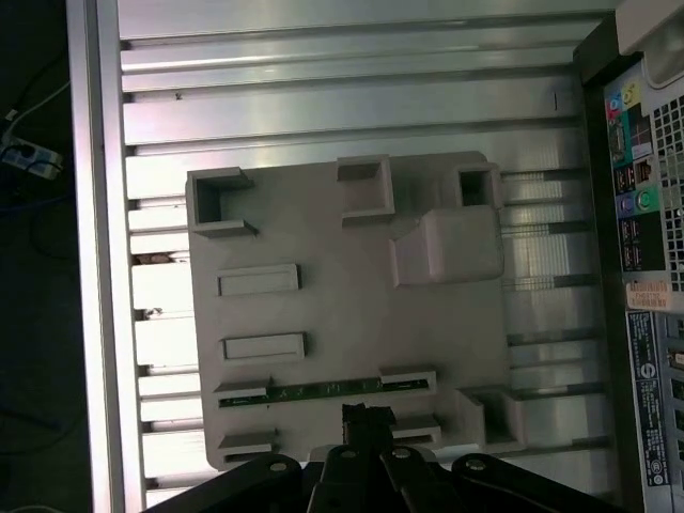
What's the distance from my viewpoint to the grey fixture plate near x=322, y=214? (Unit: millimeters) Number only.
298
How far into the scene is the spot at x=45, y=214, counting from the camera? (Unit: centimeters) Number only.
112.1
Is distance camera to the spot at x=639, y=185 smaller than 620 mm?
Yes.
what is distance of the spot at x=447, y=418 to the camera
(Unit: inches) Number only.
11.6
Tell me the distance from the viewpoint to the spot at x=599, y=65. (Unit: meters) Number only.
0.277
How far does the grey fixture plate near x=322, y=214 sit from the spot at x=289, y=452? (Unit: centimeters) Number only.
16.7
